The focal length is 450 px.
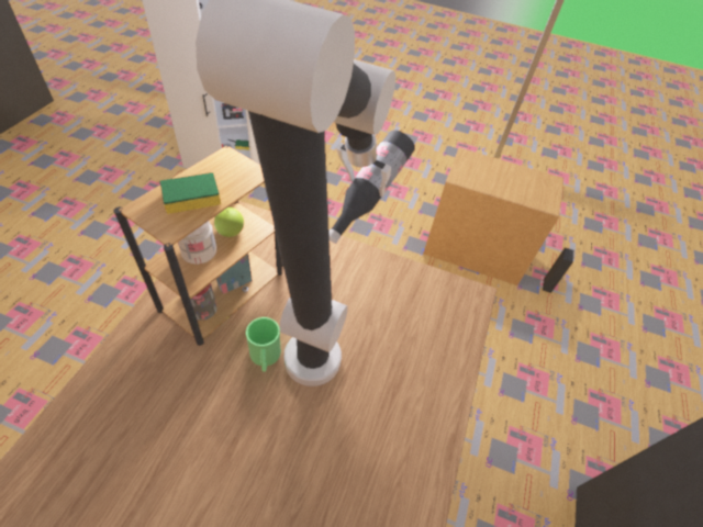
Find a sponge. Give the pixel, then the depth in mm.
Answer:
(190, 192), 916 mm

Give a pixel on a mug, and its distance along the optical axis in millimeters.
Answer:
(264,335), 1147 millimeters

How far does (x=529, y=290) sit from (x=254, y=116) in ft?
7.279

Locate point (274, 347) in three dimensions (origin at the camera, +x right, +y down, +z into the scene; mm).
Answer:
(-183, 198, 1069)

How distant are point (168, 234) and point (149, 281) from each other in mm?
259

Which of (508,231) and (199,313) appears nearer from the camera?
(199,313)

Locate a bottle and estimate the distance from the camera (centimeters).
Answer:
(370,181), 101.1 centimeters

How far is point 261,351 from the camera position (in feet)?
3.428

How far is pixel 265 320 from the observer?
3.585 feet

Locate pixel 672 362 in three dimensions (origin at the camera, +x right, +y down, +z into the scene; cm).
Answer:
(155.1, 48.0, 218.8)

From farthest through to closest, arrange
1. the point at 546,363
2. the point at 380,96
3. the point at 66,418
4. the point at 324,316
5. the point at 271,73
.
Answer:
the point at 546,363, the point at 66,418, the point at 324,316, the point at 380,96, the point at 271,73

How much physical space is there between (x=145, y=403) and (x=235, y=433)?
0.221 m

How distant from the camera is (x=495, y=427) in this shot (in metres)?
1.906

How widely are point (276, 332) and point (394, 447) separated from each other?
0.385 metres

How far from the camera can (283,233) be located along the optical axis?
2.091 feet

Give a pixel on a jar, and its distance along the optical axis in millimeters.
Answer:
(199, 245), 1018 millimeters

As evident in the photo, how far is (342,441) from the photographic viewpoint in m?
1.016

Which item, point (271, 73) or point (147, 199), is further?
point (147, 199)

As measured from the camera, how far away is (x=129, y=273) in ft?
7.365

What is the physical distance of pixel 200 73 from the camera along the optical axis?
16.54 inches

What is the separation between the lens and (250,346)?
1.061 m
